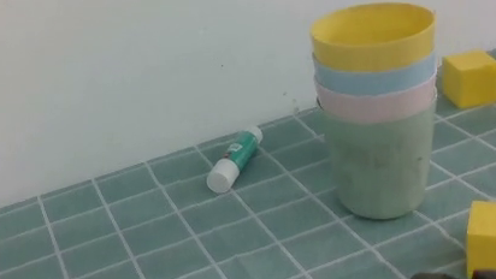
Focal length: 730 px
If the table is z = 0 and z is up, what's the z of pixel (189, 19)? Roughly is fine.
5 inches

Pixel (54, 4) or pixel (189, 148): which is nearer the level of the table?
pixel (189, 148)

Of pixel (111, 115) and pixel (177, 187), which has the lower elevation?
pixel (177, 187)

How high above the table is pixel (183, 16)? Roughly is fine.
5 inches

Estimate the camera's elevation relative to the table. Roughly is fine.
12 inches

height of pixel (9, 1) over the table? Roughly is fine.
7 inches

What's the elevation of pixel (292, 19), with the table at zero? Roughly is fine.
4 inches

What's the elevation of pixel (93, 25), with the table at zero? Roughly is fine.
5 inches

